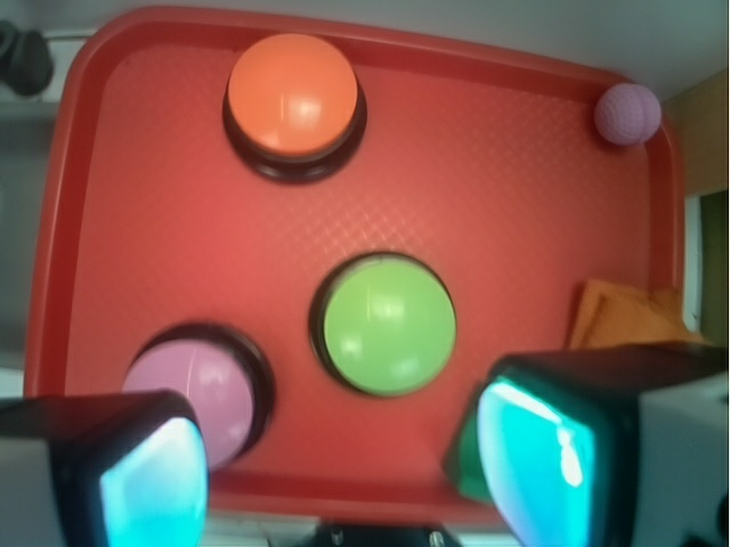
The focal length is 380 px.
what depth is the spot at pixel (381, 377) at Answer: approximately 0.20 m
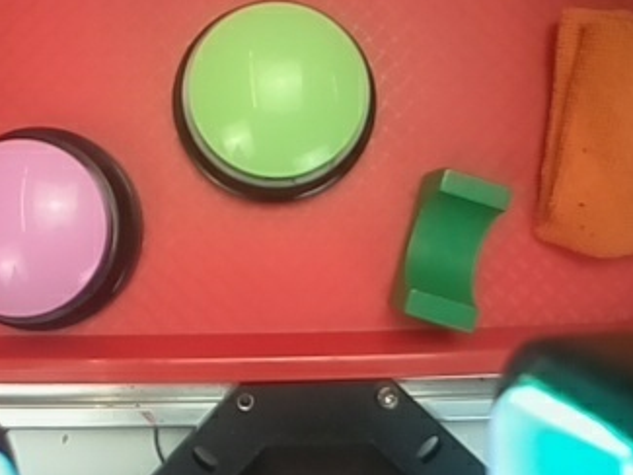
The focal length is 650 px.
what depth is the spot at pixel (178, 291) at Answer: approximately 0.28 m
